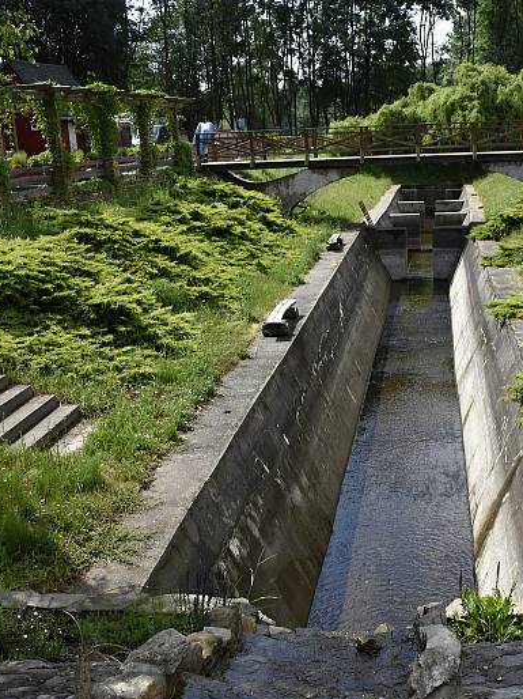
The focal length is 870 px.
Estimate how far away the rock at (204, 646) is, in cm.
615.6
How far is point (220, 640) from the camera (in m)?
6.383
